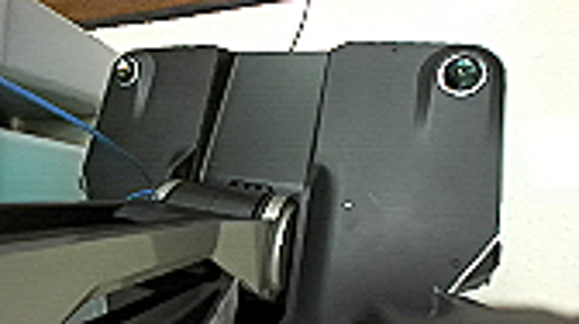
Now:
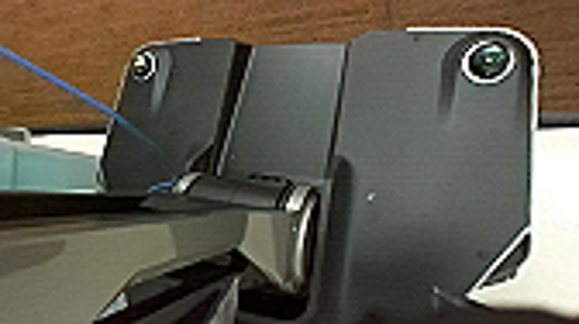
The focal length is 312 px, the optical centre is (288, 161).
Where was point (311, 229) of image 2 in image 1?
[288, 237]
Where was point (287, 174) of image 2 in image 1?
[269, 181]
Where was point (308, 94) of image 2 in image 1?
[290, 103]
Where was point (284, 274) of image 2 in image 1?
[259, 282]
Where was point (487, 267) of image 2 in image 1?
[460, 274]
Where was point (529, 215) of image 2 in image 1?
[498, 223]
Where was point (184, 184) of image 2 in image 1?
[163, 191]
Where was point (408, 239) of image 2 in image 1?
[384, 246]
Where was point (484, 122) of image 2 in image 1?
[457, 133]
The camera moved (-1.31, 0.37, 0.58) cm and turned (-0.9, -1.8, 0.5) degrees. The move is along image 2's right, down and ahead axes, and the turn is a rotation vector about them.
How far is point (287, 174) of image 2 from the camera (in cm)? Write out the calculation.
In image 1: (269, 181)
Lens distortion: small
Corrected for the turn = (269, 181) rotated by (0.9, 1.8, -0.5) degrees = (279, 176)
Disparity in x = 279 - 287 = -8 px, too small to triangulate
Depth by eye ≈ 45.9 cm
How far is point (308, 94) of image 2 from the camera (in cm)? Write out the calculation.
In image 1: (290, 103)
Lens distortion: small
Corrected for the turn = (290, 103) rotated by (0.9, 1.8, -0.5) degrees = (299, 98)
Disparity in x = 299 - 308 = -9 px, too small to triangulate
Depth by eye ≈ 49.3 cm
